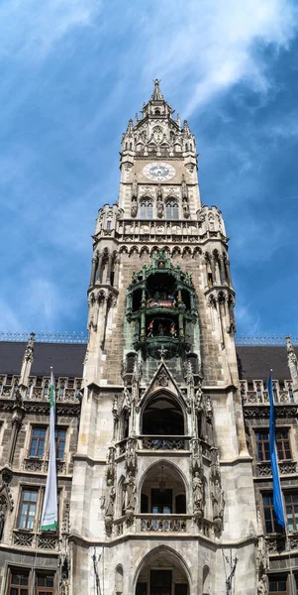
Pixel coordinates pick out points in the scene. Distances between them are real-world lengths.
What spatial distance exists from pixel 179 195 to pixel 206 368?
16012 millimetres

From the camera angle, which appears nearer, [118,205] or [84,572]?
[84,572]

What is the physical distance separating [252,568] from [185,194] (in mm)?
25649

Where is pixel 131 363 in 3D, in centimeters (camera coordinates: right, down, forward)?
(-93, 344, 2884)

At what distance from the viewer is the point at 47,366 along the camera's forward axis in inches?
1335

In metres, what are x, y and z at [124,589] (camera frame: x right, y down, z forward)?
(-0.94, 11.11, 21.03)

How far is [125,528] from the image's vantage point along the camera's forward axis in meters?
22.6

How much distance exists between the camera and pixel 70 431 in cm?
2797

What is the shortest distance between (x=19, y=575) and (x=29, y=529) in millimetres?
1883

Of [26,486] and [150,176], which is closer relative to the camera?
[26,486]

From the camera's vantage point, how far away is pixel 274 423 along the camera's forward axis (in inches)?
1083

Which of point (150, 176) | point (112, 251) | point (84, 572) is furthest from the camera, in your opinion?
point (150, 176)

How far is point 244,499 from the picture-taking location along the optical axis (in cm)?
2384

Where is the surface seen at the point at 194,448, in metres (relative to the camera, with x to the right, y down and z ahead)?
(2.01, 6.65, 24.30)

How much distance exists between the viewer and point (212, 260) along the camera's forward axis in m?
33.5

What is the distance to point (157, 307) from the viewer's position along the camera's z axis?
30094mm

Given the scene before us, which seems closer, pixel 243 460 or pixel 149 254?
pixel 243 460

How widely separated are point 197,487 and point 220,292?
11.9m

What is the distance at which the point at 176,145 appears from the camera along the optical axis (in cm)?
4666

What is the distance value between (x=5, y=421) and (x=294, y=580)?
1519 cm

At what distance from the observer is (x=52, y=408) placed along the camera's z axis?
26.9 metres

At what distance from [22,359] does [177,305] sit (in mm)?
10574

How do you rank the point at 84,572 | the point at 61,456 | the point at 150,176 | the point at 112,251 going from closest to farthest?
1. the point at 84,572
2. the point at 61,456
3. the point at 112,251
4. the point at 150,176
